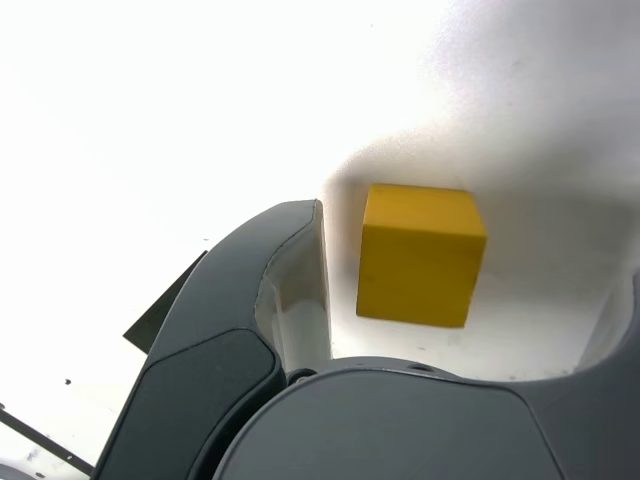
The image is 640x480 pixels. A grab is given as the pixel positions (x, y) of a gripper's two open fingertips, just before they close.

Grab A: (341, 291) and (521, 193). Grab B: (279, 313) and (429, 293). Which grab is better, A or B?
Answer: A

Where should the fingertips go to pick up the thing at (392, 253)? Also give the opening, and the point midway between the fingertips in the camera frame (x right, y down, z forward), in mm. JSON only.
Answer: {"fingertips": [[338, 231], [494, 246]], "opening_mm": 63, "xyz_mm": [40, -1, 162]}

